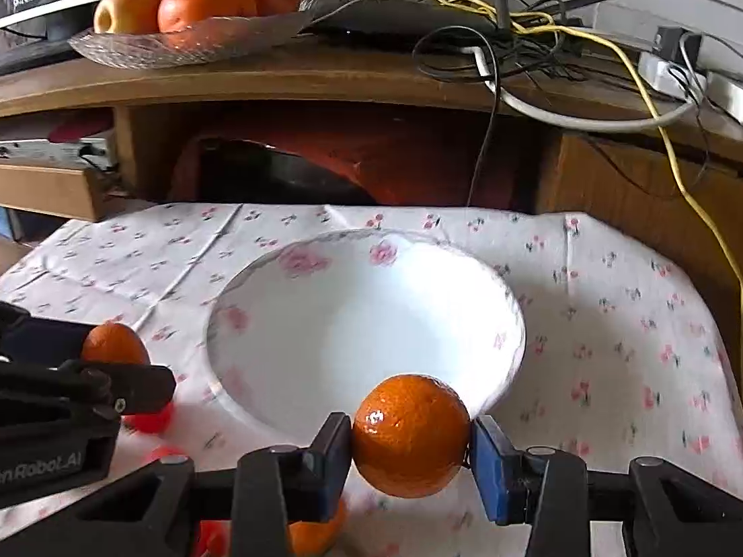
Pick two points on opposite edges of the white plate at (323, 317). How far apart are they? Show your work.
Physical size ≈ 17.9 cm
Opposite edges: (209, 357), (518, 305)
Size in pixels = √((518 - 209)² + (357 - 305)²) = 313 px
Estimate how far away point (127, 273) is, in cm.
36.1
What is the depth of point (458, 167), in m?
0.512
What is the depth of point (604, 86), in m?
0.396
